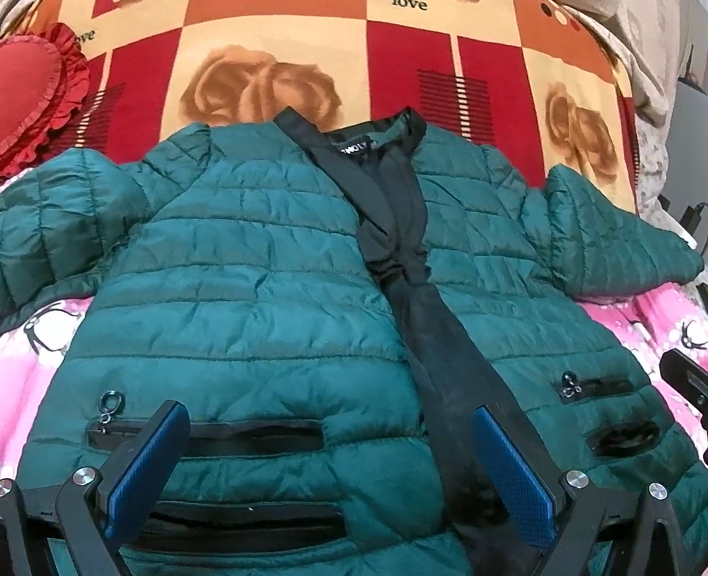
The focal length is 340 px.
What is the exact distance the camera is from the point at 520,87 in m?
0.425

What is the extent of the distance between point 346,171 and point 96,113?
38.2cm

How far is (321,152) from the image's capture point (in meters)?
0.343

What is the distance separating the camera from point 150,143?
0.351 m

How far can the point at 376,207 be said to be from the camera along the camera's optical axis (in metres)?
0.308

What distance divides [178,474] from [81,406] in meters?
0.064

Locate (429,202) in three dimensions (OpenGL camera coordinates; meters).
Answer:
(0.080, 0.090, -0.342)

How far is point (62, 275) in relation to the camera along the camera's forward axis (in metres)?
0.202

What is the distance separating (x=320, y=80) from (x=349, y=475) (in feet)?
1.426

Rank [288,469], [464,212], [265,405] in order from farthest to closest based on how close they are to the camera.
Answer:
[464,212]
[265,405]
[288,469]

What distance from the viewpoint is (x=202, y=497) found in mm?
105

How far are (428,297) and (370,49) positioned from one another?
1.208 feet

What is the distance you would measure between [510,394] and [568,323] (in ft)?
0.467

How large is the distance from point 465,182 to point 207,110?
0.329m

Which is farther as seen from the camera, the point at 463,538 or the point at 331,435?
the point at 331,435

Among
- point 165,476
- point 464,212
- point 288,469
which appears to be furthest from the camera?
point 464,212

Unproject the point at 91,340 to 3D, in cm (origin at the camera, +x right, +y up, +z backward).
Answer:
(-15.0, -2.7, -15.0)

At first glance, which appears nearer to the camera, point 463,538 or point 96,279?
point 463,538

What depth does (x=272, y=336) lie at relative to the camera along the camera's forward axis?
0.592ft

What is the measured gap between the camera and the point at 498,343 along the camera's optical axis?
0.212 m

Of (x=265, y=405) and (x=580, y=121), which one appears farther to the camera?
(x=580, y=121)

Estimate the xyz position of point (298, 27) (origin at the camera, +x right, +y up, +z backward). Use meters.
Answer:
(-0.068, 0.362, -0.361)

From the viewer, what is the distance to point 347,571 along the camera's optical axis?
87mm
